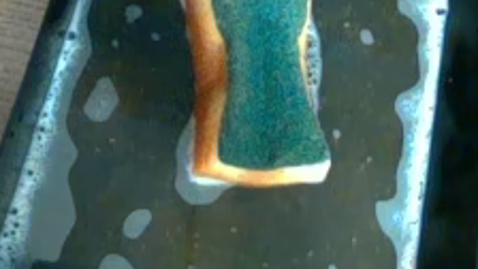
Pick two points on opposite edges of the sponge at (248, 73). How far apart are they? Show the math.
Actual span ≈ 4.6 cm
Edges: (194, 76), (305, 71)
Apparent span = sqrt((305 - 194)^2 + (76 - 71)^2) = 111 px
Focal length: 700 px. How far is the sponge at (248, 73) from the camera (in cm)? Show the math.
Depth = focal length * actual span / apparent span = 700 * 4.6 / 111 = 29.0 cm
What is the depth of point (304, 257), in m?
0.292
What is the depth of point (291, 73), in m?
0.283
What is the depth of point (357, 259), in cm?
29.6
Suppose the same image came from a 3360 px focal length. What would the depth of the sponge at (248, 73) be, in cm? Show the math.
Depth = focal length * actual span / apparent span = 3360 * 4.6 / 111 = 139.2 cm
